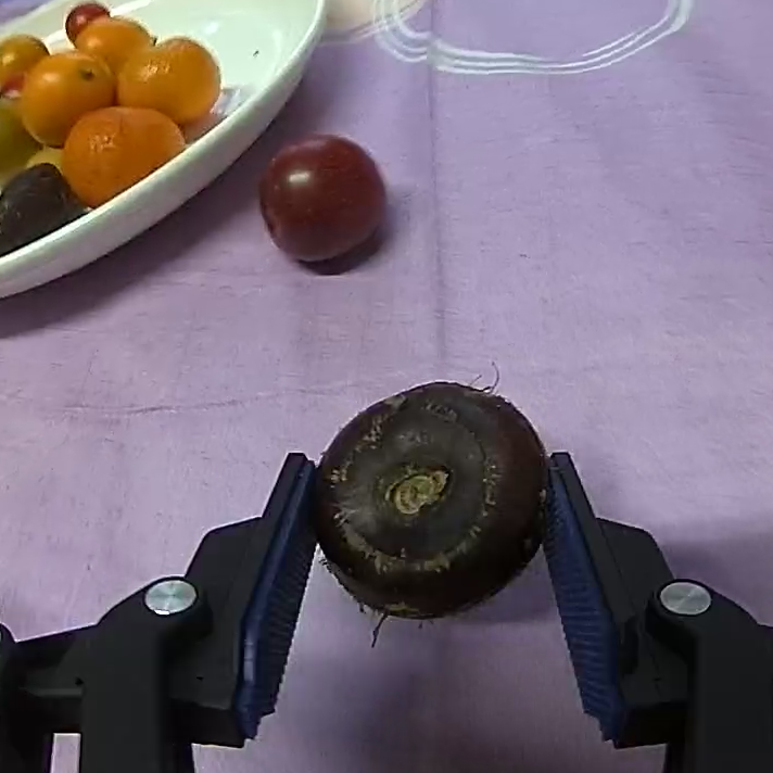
I need the width of the dark red fruit at <320, 192>. Answer in meters. Leave out the unit.
0.036
Please tell me the depth of the dark red fruit at <320, 192> as seen from the camera. Answer in meters. Leave out the unit.
0.185
Depth of the white plate at <254, 5> from the viewer in meters? Leave out the unit.
0.304
